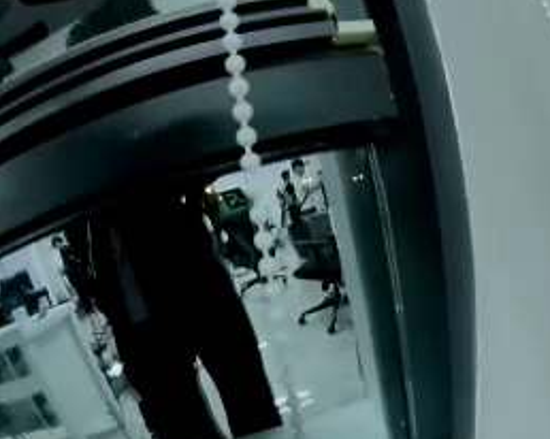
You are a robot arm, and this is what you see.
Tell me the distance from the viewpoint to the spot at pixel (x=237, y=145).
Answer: Looks like 28.4 cm.
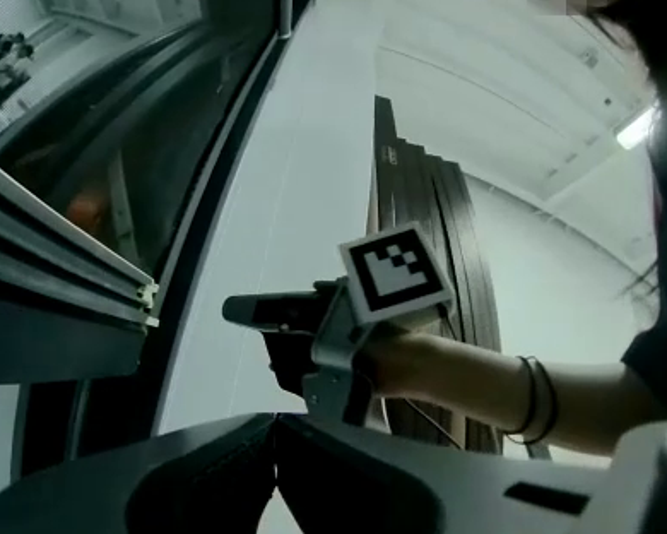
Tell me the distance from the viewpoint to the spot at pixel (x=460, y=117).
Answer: Looks like 180.7 cm.
